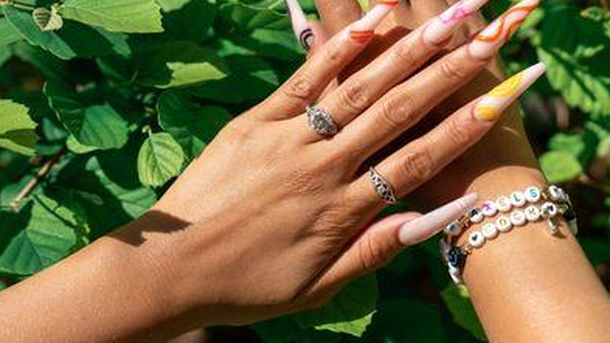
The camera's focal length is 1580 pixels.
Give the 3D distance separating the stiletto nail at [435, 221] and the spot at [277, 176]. That's roughly 2.7 inches.
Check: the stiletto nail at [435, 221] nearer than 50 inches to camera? Yes
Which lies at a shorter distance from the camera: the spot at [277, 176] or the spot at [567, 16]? The spot at [277, 176].
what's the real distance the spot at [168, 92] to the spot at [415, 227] Roughly 5.0 inches.
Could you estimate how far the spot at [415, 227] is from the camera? That's 25.7 inches.
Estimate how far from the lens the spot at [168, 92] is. Around 27.4 inches.
